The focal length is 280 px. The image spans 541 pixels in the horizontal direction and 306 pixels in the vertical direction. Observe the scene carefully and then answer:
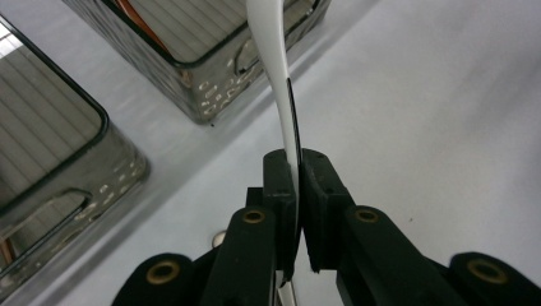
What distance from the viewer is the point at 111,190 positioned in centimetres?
16.1

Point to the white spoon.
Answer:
(274,70)

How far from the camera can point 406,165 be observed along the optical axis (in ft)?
0.70

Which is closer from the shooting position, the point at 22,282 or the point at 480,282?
the point at 480,282

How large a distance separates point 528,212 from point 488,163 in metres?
0.05

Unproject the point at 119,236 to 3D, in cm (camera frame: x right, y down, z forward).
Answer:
(-9.6, 5.3, 17.6)

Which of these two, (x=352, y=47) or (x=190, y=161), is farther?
(x=352, y=47)

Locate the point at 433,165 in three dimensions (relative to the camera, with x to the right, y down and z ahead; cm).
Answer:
(12.8, 0.9, 21.7)

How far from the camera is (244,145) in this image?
202mm

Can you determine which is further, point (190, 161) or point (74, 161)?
point (190, 161)

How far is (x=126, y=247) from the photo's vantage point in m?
0.17

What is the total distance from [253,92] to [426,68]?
6.14 inches

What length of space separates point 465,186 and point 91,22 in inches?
12.13

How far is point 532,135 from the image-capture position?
0.777 ft

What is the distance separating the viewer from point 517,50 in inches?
10.30

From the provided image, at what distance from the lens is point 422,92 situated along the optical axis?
0.770ft

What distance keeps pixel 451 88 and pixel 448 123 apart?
0.03m

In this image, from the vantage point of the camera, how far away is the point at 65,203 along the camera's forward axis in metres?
0.13
